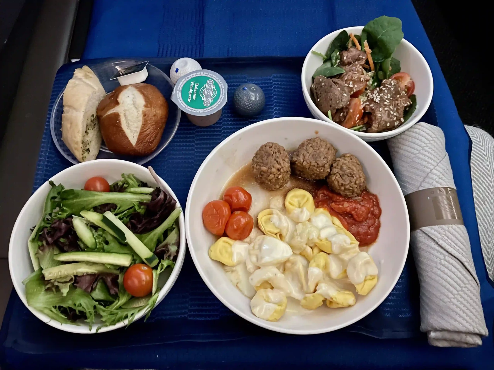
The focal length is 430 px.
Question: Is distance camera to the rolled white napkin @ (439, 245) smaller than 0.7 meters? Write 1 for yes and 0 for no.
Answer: 1

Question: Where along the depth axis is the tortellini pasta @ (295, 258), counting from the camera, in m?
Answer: 0.415

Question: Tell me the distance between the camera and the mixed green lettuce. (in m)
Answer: 0.388

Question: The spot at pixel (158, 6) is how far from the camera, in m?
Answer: 0.569

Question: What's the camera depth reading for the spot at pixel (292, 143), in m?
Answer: 0.460

